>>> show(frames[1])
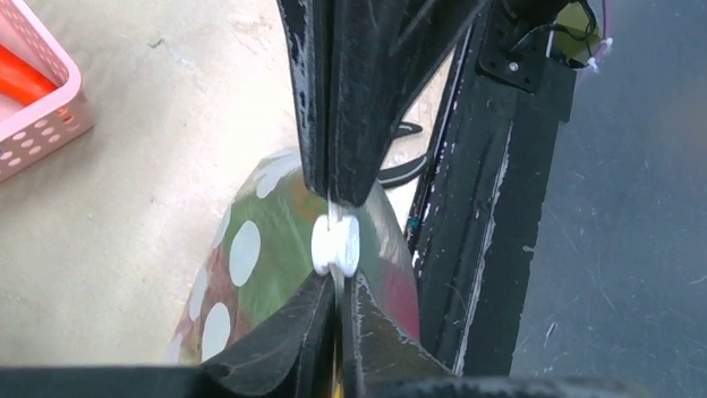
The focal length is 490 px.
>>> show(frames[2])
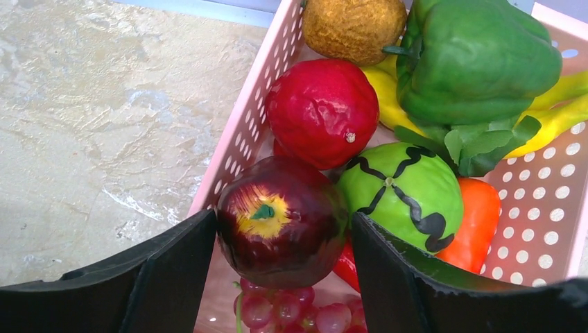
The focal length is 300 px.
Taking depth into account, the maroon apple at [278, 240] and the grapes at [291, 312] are 77 mm apart.
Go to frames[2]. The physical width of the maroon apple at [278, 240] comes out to 63 mm.
